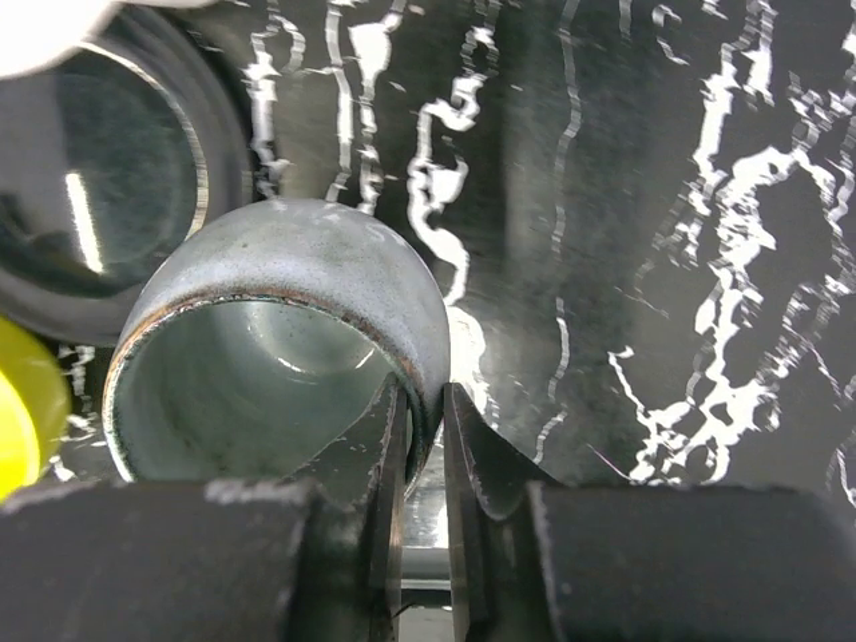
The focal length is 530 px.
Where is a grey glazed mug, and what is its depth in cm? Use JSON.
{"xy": [262, 337], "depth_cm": 19.6}
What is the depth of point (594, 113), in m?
0.218
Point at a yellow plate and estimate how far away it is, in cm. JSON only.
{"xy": [34, 388], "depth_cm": 22.6}
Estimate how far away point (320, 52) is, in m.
0.212
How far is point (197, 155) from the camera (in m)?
0.226
